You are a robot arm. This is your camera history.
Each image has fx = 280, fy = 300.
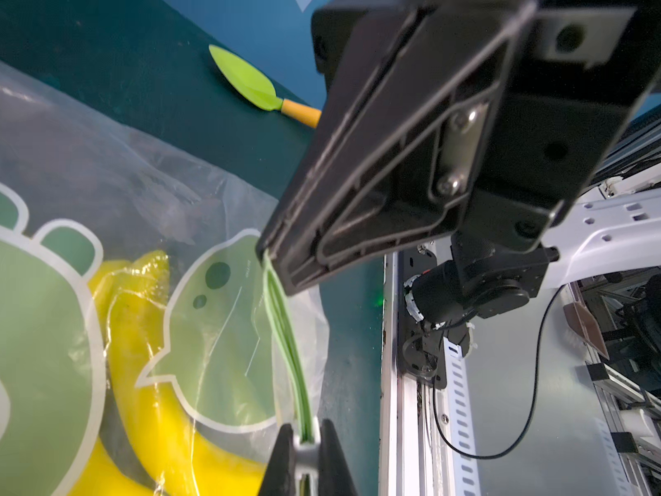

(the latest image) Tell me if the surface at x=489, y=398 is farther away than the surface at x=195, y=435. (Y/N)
Y.
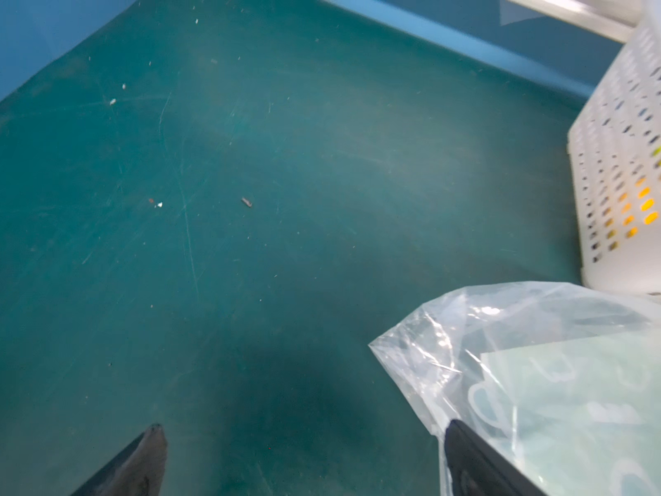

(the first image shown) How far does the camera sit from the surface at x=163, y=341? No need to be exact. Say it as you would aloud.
Seven inches.
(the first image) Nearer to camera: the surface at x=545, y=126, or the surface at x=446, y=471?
The surface at x=545, y=126.
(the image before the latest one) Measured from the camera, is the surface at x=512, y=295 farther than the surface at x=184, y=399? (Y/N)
Y.
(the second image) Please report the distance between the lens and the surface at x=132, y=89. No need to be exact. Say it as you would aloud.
Nine inches.
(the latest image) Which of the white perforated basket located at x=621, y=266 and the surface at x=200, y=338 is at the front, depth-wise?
The surface at x=200, y=338.
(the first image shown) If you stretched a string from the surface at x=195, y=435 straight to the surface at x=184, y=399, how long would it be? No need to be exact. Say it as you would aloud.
One inch.
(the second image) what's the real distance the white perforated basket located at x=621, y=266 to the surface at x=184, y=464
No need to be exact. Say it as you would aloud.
Eleven inches.
